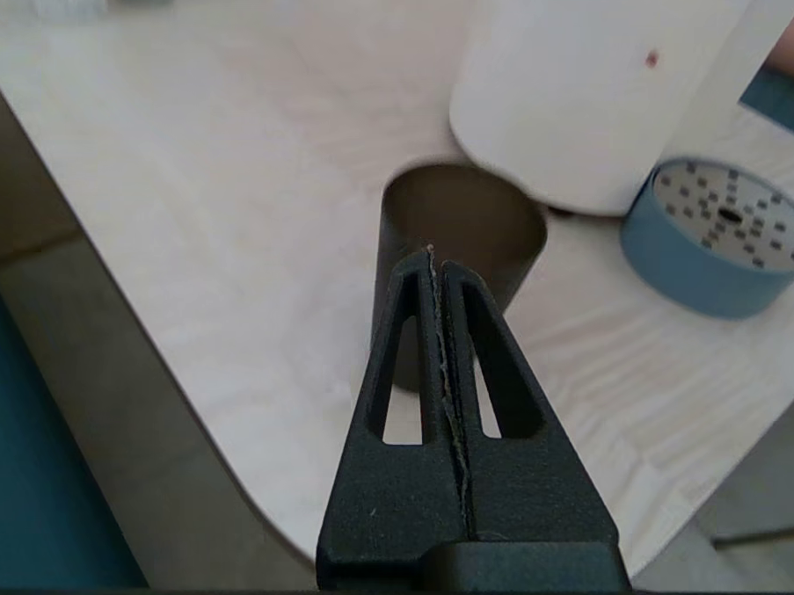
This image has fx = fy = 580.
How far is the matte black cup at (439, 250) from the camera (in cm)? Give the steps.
True span ≈ 7.7 cm
Edges: (378, 247), (536, 256)
Span in the image = √((536 - 378)² + (256 - 247)²) = 158 px
Depth = focal length · true span / span in the image = 580 · 7.7 / 158 = 28.3 cm
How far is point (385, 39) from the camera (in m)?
0.649
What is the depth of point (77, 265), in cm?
141.5
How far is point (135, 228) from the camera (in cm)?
39.2
